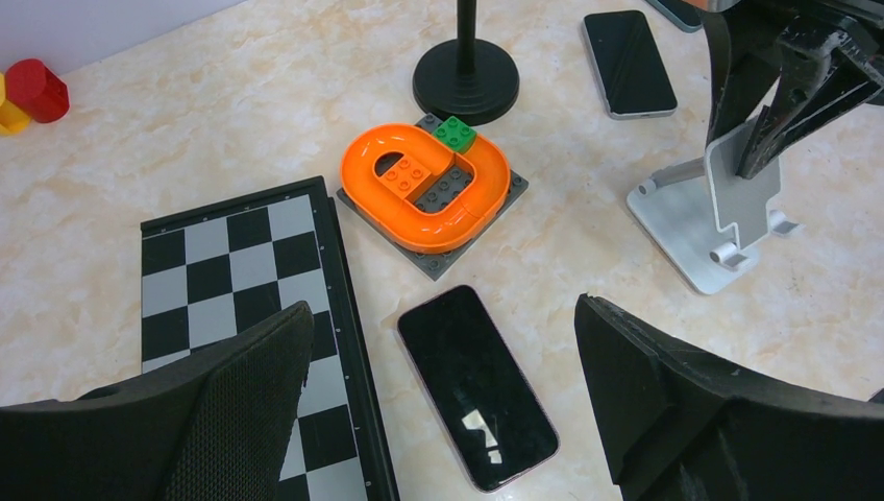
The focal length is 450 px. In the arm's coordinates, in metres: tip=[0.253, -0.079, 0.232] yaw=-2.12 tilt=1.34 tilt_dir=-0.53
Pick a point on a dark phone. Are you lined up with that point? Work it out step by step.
Dark phone: at (498, 427)
Going straight down, the gripper lands at: (465, 404)
Error right in the picture ≈ 0.024 m
Error up in the picture ≈ -0.016 m
Picture right, in the arm's axes = (cos(yaw), sin(yaw)) = (cos(-2.12), sin(-2.12)) = (-0.522, -0.853)
Picture up, in the arm's axes = (-sin(yaw), cos(yaw)) = (0.853, -0.522)
Move = error right * picture right + error up * picture up = 0.024 * (-0.522, -0.853) + (-0.016) * (0.853, -0.522) = (-0.026, -0.012) m
Goal = tip + move = (0.253, -0.079) + (-0.026, -0.012) = (0.227, -0.091) m
Distance to move = sqrt((-0.026)^2 + (-0.012)^2) = 0.029 m
Lined up (within 0.02 m)? 0.029 >= 0.02, so no
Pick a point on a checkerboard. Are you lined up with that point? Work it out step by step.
Checkerboard: at (244, 256)
Going straight down, the gripper lands at: (465, 404)
Error right in the picture ≈ -0.177 m
Error up in the picture ≈ 0.109 m
Picture right, in the arm's axes = (cos(yaw), sin(yaw)) = (cos(-2.12), sin(-2.12)) = (-0.522, -0.853)
Picture up, in the arm's axes = (-sin(yaw), cos(yaw)) = (0.853, -0.522)
Move = error right * picture right + error up * picture up = -0.177 * (-0.522, -0.853) + 0.109 * (0.853, -0.522) = (0.185, 0.094) m
Goal = tip + move = (0.253, -0.079) + (0.185, 0.094) = (0.438, 0.015) m
Distance to move = sqrt(0.185^2 + 0.094^2) = 0.208 m
Lined up (within 0.02 m)? 0.208 >= 0.02, so no
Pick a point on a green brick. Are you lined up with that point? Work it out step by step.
Green brick: at (456, 133)
Going straight down, the gripper lands at: (465, 404)
Error right in the picture ≈ -0.006 m
Error up in the picture ≈ 0.237 m
Picture right, in the arm's axes = (cos(yaw), sin(yaw)) = (cos(-2.12), sin(-2.12)) = (-0.522, -0.853)
Picture up, in the arm's axes = (-sin(yaw), cos(yaw)) = (0.853, -0.522)
Move = error right * picture right + error up * picture up = -0.006 * (-0.522, -0.853) + 0.237 * (0.853, -0.522) = (0.205, -0.119) m
Goal = tip + move = (0.253, -0.079) + (0.205, -0.119) = (0.458, -0.198) m
Distance to move = sqrt(0.205^2 + (-0.119)^2) = 0.237 m
Lined up (within 0.02 m)? 0.237 >= 0.02, so no
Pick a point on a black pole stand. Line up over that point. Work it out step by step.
Black pole stand: at (465, 82)
Going straight down, the gripper lands at: (465, 404)
Error right in the picture ≈ 0.003 m
Error up in the picture ≈ 0.311 m
Picture right, in the arm's axes = (cos(yaw), sin(yaw)) = (cos(-2.12), sin(-2.12)) = (-0.522, -0.853)
Picture up, in the arm's axes = (-sin(yaw), cos(yaw)) = (0.853, -0.522)
Move = error right * picture right + error up * picture up = 0.003 * (-0.522, -0.853) + 0.311 * (0.853, -0.522) = (0.264, -0.165) m
Goal = tip + move = (0.253, -0.079) + (0.264, -0.165) = (0.517, -0.244) m
Distance to move = sqrt(0.264^2 + (-0.165)^2) = 0.311 m
Lined up to begin with (within 0.02 m)? 0.311 >= 0.02, so no
